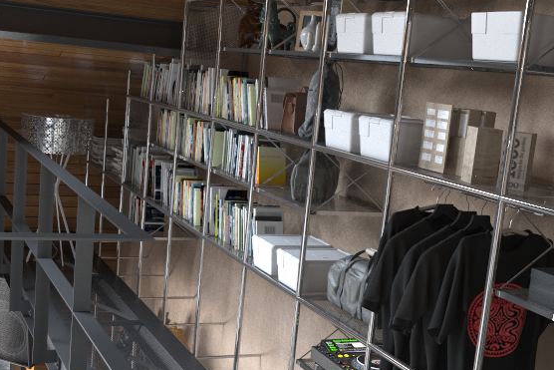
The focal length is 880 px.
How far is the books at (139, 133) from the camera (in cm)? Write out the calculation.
Edge pixels: (127, 133), (154, 134)
Actual span ≈ 18.2 cm
Apparent span = √((154 − 127)² + (134 − 133)²) = 27 px
Depth = focal length × actual span / apparent span = 880 × 18.2 / 27 = 593.2 cm
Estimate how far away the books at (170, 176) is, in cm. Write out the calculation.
Edge pixels: (175, 165), (163, 204)
Actual span ≈ 24.6 cm
Apparent span = √((175 − 163)² + (204 − 165)²) = 41 px
Depth = focal length × actual span / apparent span = 880 × 24.6 / 41 = 528.0 cm
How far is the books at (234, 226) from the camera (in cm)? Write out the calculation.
Edge pixels: (236, 200), (235, 250)
Actual span ≈ 24.1 cm
Apparent span = √((236 − 235)² + (250 − 200)²) = 50 px
Depth = focal length × actual span / apparent span = 880 × 24.1 / 50 = 424.2 cm
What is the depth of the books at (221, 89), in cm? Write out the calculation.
Edge pixels: (225, 68), (216, 117)
Actual span ≈ 24.9 cm
Apparent span = √((225 − 216)² + (117 − 68)²) = 50 px
Depth = focal length × actual span / apparent span = 880 × 24.9 / 50 = 438.2 cm
